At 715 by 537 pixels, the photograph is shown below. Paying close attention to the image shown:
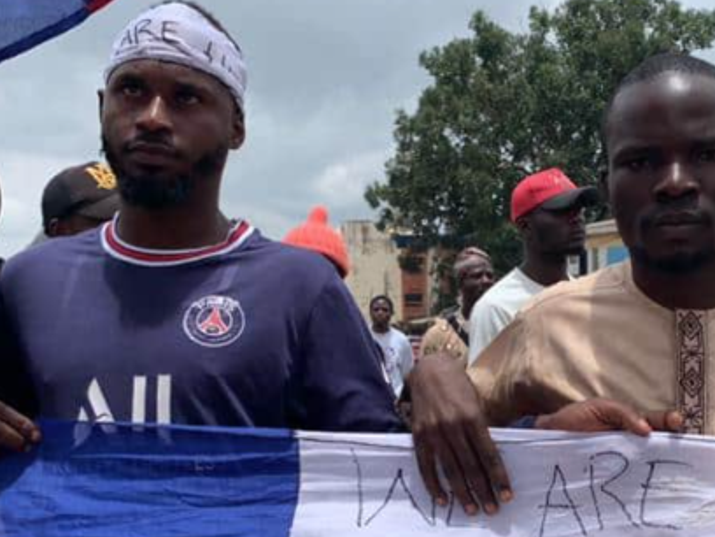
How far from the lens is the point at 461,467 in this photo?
6.50ft

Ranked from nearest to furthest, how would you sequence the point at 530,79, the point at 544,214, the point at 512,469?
the point at 512,469 → the point at 544,214 → the point at 530,79

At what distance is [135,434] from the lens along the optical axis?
81.7 inches

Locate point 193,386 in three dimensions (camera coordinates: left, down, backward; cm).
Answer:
(27, 20, -209)

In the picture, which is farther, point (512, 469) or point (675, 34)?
point (675, 34)

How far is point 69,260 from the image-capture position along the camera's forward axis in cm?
222

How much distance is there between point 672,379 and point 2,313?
118cm

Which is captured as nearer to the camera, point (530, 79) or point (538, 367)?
point (538, 367)

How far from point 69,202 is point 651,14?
33.1 metres

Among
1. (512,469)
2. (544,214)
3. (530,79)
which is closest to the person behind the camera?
(512,469)

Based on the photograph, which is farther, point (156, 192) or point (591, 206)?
point (591, 206)

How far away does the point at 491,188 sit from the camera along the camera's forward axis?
34.4m

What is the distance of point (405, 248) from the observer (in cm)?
3811

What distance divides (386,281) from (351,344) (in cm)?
5885

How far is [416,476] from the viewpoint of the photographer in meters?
2.05

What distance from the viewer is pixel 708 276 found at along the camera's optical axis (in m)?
2.14

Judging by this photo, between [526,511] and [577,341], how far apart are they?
13.7 inches

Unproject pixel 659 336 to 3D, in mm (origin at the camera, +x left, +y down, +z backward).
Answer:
(-537, 119, -2162)

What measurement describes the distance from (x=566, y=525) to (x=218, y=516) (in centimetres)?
58

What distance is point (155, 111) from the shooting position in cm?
221

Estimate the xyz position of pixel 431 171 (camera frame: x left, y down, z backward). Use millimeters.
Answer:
(-2141, -2765, -35469)

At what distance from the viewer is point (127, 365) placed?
82.1 inches

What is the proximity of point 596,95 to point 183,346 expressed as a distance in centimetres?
3277
